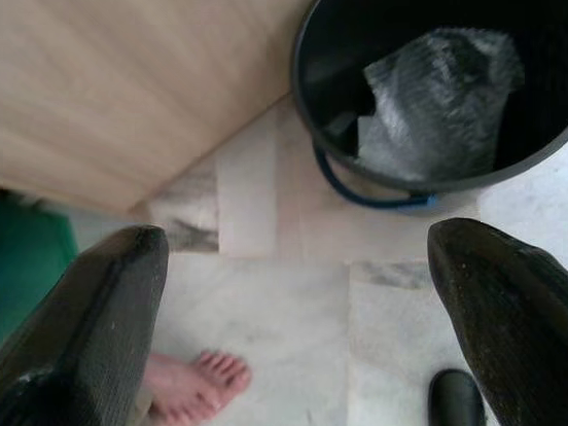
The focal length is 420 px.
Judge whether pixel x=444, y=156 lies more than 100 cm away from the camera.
Nope

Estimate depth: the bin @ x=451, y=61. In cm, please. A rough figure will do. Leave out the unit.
55

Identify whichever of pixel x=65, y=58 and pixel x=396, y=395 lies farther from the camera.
pixel x=396, y=395

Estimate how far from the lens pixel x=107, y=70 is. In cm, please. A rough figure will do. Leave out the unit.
45

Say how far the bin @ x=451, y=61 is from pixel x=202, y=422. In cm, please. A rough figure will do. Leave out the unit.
66

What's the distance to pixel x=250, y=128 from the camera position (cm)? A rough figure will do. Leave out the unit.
77

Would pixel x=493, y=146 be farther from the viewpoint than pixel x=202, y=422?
Nope

